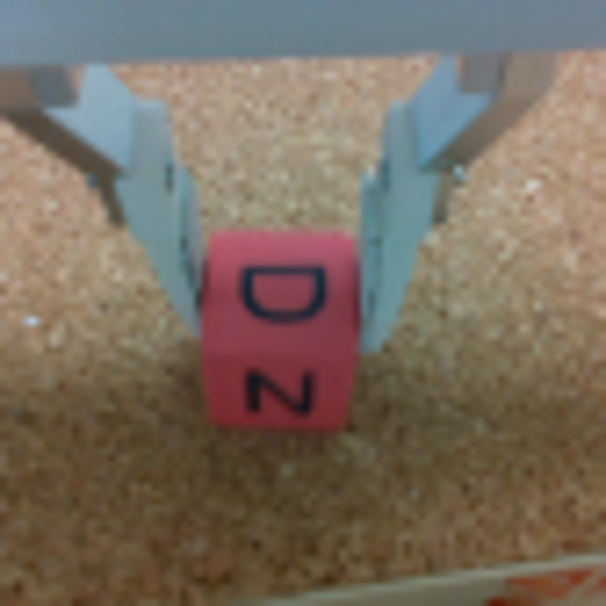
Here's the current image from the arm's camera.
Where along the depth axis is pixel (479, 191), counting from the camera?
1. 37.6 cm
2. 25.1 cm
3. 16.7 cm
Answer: 2
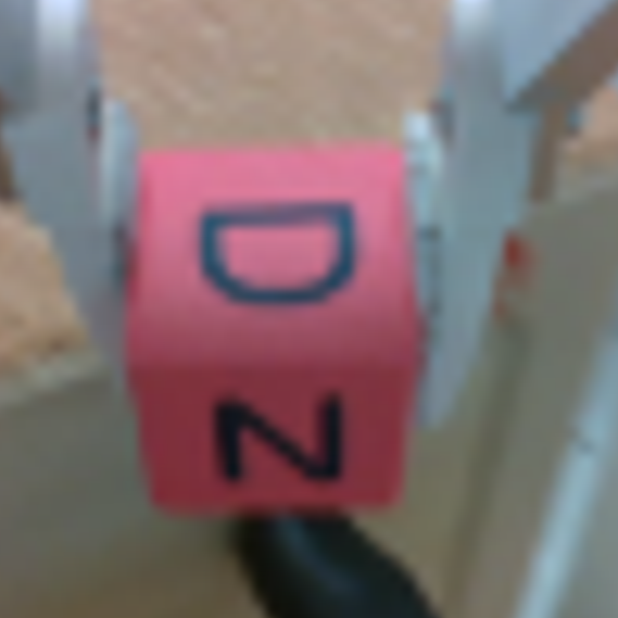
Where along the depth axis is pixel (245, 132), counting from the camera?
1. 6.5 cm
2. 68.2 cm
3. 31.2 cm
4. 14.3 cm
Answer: 3
